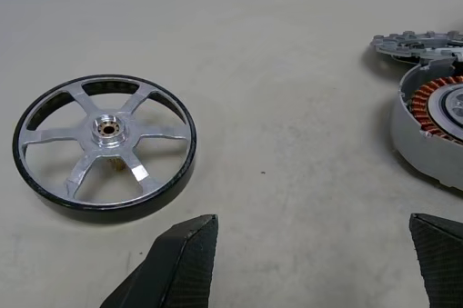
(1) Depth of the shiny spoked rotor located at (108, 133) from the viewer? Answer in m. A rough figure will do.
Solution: That's 0.15 m.
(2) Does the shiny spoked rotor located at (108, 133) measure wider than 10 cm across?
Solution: no
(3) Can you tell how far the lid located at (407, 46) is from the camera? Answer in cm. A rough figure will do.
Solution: 20 cm.
